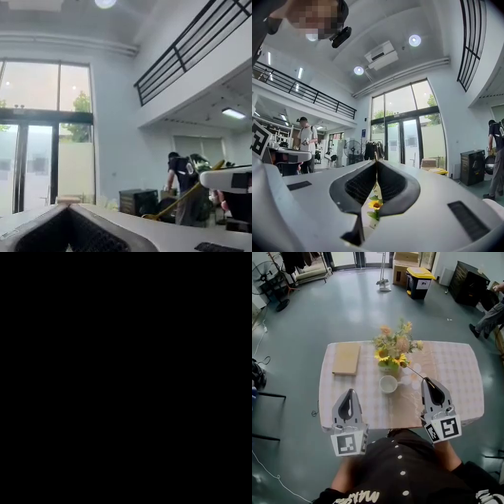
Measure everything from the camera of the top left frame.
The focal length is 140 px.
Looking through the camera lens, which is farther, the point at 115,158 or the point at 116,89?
the point at 116,89

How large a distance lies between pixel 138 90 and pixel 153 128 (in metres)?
1.160

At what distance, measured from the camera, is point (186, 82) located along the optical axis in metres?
2.809

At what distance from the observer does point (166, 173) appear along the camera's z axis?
13.394ft

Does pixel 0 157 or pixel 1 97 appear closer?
pixel 0 157

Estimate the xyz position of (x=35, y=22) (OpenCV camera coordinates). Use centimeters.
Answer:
(-238.8, -325.9, 324.1)

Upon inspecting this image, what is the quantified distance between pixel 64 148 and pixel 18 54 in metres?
3.035

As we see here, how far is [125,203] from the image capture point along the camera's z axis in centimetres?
260.9

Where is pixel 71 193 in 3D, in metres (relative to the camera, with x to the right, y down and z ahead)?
(-1.114, 1.529, 2.862)

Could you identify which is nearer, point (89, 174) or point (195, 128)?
point (89, 174)

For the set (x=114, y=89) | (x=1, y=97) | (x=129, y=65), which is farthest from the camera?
(x=129, y=65)

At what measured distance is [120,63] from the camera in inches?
181.59

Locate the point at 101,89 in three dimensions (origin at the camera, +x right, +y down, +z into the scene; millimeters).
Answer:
(-628, -985, 3872)

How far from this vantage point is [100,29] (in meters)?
4.142

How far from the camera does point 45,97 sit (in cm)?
323.3

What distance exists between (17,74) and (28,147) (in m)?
2.136

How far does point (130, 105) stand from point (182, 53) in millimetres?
1820

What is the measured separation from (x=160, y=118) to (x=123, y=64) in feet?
7.495

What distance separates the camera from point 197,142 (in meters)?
5.128

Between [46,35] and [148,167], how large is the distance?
4.384 m

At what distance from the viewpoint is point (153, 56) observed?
12.778 ft

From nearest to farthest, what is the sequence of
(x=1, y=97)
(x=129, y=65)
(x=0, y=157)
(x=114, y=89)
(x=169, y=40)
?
(x=0, y=157) < (x=1, y=97) < (x=169, y=40) < (x=114, y=89) < (x=129, y=65)

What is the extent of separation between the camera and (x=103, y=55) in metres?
4.394
